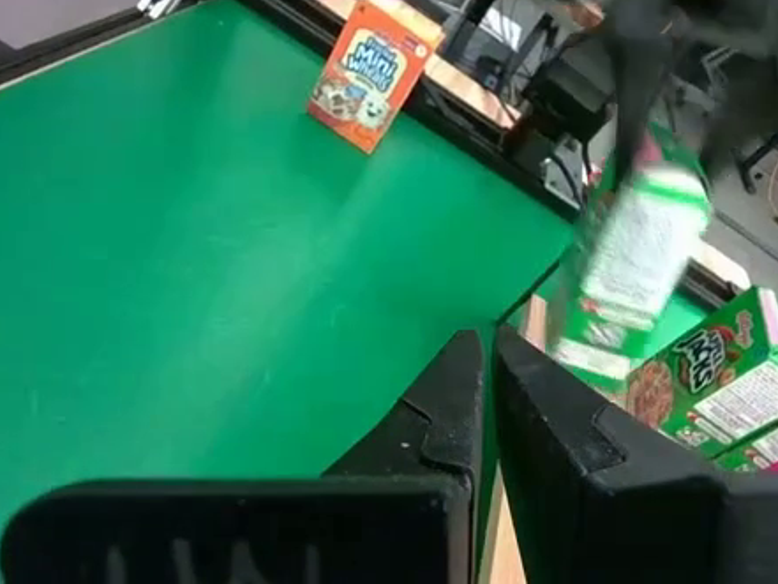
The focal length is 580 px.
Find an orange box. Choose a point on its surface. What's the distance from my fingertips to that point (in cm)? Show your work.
Where the fingertips would meet: pixel (500, 367), depth ≈ 10.9 cm
Orange box: pixel (389, 37), depth ≈ 47.3 cm
Ahead = object depth - fingertip depth = 47.3 - 10.9 = 36.4 cm
Right of the fingertips ≈ -5.6 cm
Down from the fingertips ≈ -20.8 cm
Total distance = sqrt(ahead^2 + right^2 + down^2) = sqrt(36.4^2 + (-5.6)^2 + (-20.8)^2) = 42.3 cm
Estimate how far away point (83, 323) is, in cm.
30.5
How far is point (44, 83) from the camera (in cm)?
39.6
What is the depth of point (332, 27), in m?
0.636
